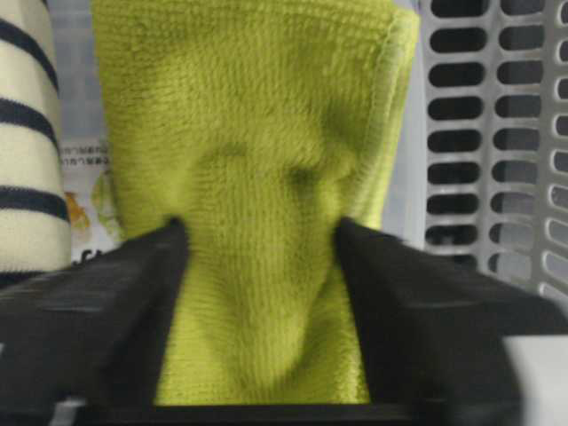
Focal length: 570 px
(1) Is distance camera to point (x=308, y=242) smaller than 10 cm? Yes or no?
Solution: no
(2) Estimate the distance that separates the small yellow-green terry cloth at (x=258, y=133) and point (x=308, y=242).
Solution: 3.5 cm
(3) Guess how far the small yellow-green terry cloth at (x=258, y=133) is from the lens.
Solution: 13.4 cm
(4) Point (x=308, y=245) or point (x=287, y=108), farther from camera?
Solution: point (x=308, y=245)
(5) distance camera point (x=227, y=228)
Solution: 14.1 cm
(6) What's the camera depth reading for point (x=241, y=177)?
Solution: 13.8 cm
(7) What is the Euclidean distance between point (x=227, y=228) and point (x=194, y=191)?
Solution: 1.3 cm
